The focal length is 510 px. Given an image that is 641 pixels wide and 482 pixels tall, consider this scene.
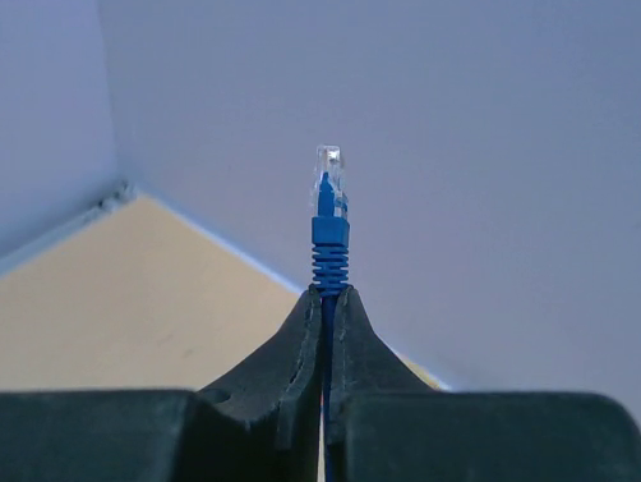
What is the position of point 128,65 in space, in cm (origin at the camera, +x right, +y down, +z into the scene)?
(-24.5, -22.4, 65.5)

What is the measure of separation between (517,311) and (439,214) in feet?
0.41

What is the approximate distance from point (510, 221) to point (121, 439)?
0.46 metres

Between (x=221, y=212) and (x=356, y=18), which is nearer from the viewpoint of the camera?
(x=356, y=18)

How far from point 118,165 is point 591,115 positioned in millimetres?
671

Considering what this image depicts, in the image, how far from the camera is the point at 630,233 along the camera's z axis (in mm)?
392

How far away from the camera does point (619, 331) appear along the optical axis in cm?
44.3

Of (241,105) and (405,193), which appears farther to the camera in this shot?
(241,105)

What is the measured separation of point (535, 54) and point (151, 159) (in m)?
0.55

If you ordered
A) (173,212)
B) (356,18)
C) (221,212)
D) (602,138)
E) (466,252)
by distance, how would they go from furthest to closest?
(173,212) > (221,212) > (466,252) > (356,18) > (602,138)

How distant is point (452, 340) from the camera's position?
1.878 feet

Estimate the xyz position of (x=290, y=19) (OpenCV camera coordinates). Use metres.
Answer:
(-0.028, -0.210, 0.477)

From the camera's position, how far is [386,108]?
46.6 cm

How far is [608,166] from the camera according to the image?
0.38m

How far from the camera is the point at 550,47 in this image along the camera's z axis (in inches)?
14.12

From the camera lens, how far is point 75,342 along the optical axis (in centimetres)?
59.6

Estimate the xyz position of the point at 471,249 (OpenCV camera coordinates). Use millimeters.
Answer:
(150, 9, 492)

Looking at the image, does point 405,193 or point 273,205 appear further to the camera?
point 273,205

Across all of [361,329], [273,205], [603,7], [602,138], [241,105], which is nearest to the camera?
[361,329]

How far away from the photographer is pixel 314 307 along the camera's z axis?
12.6 cm

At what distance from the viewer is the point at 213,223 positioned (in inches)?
28.61

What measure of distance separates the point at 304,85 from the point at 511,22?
0.699 feet

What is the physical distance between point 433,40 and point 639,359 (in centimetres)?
34.2
